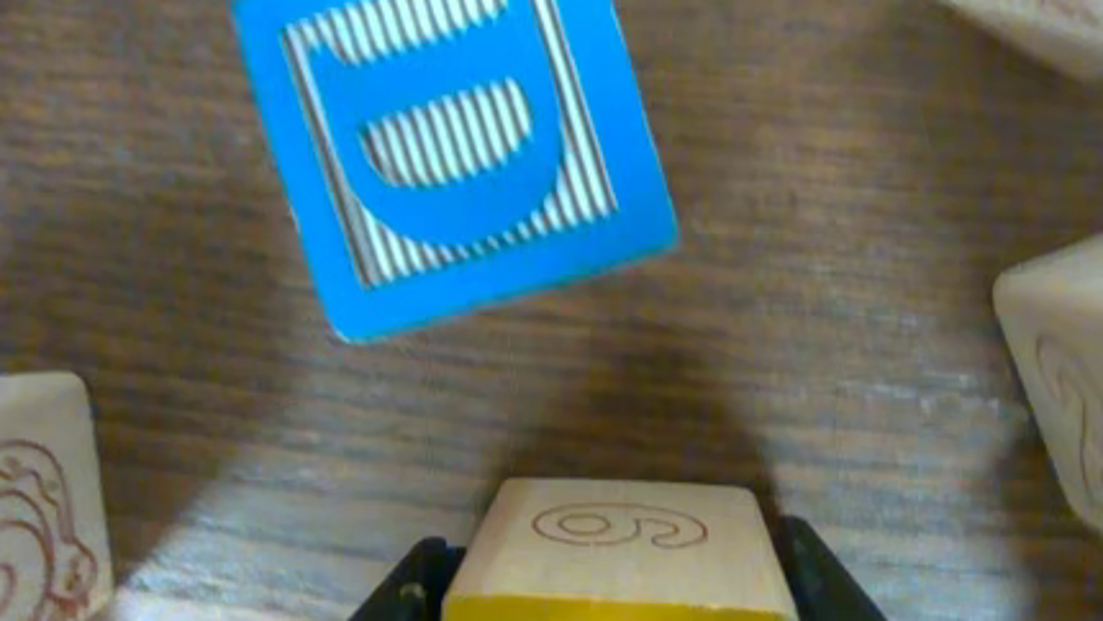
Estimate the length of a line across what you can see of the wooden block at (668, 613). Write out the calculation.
Actual span ≈ 2.9 cm
Edge pixels: (445, 613), (796, 613)
Span in the image = 796 - 445 = 351 px
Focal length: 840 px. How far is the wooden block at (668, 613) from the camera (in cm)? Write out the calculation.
Depth = focal length · actual span / span in the image = 840 · 2.9 / 351 = 6.9 cm
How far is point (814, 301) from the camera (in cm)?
10.1
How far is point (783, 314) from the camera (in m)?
0.101
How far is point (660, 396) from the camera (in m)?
0.103
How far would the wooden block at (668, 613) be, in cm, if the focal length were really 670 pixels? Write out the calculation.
Depth = focal length · actual span / span in the image = 670 · 2.9 / 351 = 5.5 cm
